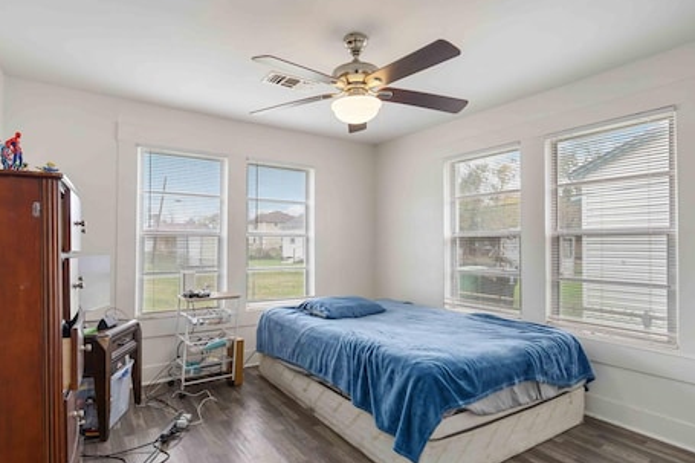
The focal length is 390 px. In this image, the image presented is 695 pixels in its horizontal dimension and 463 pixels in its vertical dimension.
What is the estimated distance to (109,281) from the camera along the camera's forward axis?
126 inches

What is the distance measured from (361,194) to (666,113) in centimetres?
313

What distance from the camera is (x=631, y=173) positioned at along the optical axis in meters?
3.12

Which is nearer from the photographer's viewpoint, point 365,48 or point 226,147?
point 365,48

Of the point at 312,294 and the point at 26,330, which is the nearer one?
the point at 26,330

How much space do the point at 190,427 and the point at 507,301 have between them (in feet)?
10.0

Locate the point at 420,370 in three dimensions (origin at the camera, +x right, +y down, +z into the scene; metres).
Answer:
(0.40, 0.78, 2.13)

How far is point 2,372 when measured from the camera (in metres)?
1.28

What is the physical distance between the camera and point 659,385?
2821mm

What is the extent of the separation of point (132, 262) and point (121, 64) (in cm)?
171

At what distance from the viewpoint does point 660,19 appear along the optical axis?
99.5 inches

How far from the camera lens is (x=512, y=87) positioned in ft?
11.5

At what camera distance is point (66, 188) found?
5.41 feet

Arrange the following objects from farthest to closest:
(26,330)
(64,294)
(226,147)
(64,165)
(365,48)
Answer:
1. (226,147)
2. (64,165)
3. (365,48)
4. (64,294)
5. (26,330)

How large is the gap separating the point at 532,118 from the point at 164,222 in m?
3.66

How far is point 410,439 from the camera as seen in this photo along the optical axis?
2032 millimetres

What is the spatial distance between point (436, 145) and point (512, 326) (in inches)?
87.4

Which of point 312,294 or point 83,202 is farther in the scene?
point 312,294

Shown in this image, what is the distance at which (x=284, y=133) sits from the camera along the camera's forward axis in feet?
15.0

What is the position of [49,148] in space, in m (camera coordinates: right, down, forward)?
(-2.58, -0.70, 3.25)

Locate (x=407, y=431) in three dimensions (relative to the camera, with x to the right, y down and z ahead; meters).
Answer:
(0.32, 1.09, 2.05)

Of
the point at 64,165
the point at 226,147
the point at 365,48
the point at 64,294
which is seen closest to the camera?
the point at 64,294

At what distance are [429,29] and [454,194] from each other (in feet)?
7.23
